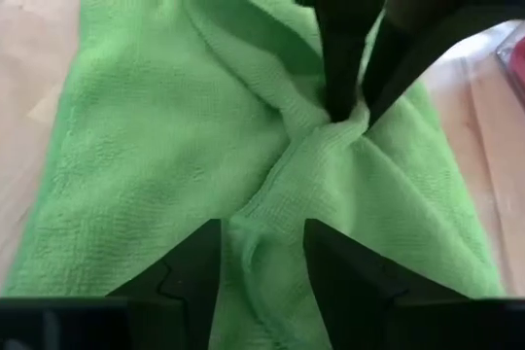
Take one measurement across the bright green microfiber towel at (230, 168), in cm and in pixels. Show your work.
Actual size ≈ 19.0 cm
Edge pixels: (55, 123), (483, 234)
Apparent size = √((483 − 55)² + (234 − 123)²) = 442 px
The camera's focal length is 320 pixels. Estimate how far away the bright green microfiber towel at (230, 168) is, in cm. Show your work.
Depth = focal length × actual size / apparent size = 320 × 19.0 / 442 = 13.8 cm
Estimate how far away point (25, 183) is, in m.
0.111
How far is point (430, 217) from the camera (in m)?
0.131
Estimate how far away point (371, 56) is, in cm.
14.3
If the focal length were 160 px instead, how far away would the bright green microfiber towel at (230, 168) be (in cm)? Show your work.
Depth = focal length × actual size / apparent size = 160 × 19.0 / 442 = 6.9 cm
